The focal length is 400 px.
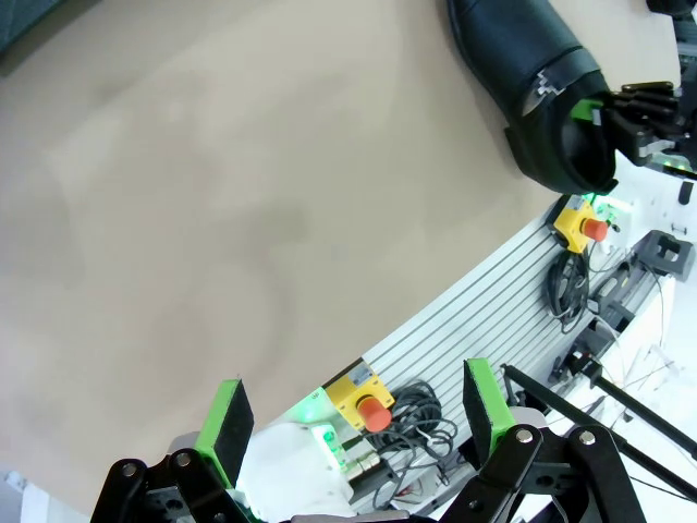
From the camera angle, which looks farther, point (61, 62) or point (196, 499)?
point (61, 62)

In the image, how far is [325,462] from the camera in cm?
50.3

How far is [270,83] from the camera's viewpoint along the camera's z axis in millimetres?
264

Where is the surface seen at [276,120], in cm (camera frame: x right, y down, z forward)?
(-5.5, -11.0, 27.6)

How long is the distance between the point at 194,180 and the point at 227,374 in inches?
6.83

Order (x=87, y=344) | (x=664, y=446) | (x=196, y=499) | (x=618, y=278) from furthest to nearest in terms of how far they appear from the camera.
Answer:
1. (x=664, y=446)
2. (x=618, y=278)
3. (x=87, y=344)
4. (x=196, y=499)

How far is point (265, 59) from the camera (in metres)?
0.26

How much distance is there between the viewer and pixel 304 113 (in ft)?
0.93

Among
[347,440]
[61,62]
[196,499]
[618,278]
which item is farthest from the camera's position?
[618,278]

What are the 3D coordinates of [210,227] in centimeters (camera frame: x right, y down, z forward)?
(-10.5, -3.1, 28.5)

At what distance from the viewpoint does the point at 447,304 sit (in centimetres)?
61.9

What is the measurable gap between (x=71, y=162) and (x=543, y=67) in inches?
14.62

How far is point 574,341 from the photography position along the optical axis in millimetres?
887

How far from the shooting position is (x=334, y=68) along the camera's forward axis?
0.28 m

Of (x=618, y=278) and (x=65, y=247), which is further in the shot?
(x=618, y=278)

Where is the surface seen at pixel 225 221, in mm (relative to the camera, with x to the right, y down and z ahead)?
(-94, -36, 289)

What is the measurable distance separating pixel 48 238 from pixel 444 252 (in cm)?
35.7

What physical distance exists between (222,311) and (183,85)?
17.9 centimetres

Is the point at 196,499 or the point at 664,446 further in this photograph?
the point at 664,446

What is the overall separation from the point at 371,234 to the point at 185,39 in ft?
0.73

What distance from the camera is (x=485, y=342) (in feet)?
2.31

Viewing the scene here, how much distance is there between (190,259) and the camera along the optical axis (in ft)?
0.94

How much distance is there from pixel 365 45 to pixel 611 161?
0.25 metres
